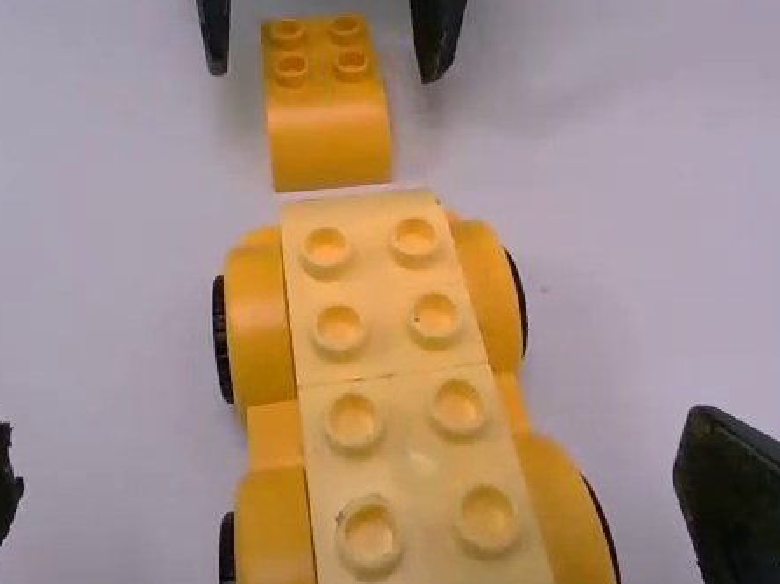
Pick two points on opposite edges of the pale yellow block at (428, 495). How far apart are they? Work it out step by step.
Actual size ≈ 3.1 cm
Edges: (311, 507), (525, 486)
Size in the image = √((525 − 311)² + (507 − 486)²) = 215 px
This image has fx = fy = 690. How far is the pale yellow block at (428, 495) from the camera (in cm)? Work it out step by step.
Distance = focal length × actual size ÷ size in the image = 690 × 3.1 ÷ 215 = 9.9 cm
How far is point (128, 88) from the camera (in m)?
0.216
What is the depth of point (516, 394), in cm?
12.7
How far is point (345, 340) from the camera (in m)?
0.114
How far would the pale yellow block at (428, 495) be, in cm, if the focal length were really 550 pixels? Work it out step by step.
Distance = focal length × actual size ÷ size in the image = 550 × 3.1 ÷ 215 = 7.9 cm
